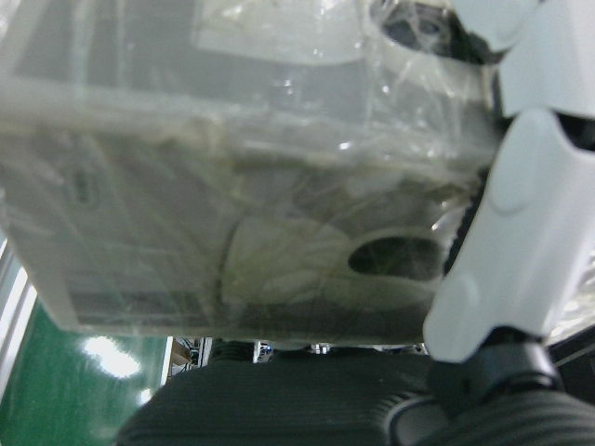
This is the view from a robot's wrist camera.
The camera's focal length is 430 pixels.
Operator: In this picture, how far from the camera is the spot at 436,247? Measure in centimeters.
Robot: Close to 12.6 centimeters.
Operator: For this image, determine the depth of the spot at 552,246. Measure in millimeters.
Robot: Roughly 88 millimeters from the viewpoint.
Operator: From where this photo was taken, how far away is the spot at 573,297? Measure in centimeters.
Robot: I'd say 18.9 centimeters.
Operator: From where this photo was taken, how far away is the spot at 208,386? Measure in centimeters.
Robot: Depth: 11.9 centimeters.
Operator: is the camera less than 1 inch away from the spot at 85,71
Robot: no
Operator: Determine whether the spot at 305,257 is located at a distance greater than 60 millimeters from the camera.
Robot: yes
